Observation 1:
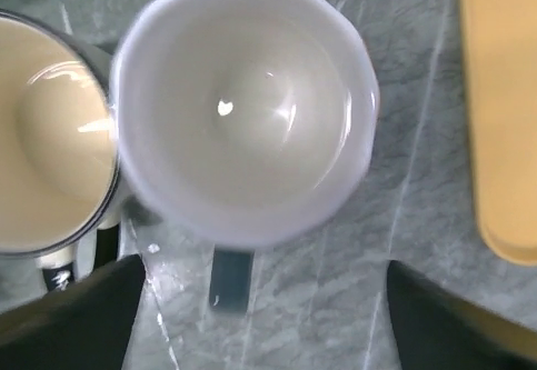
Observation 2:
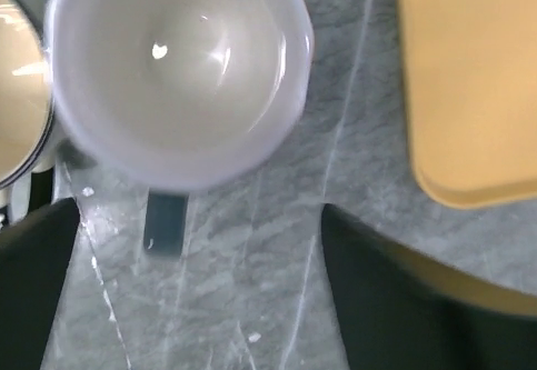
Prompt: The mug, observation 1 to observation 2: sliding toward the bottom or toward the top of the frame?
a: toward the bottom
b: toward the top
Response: b: toward the top

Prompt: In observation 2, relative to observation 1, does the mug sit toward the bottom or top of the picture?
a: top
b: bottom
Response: a: top

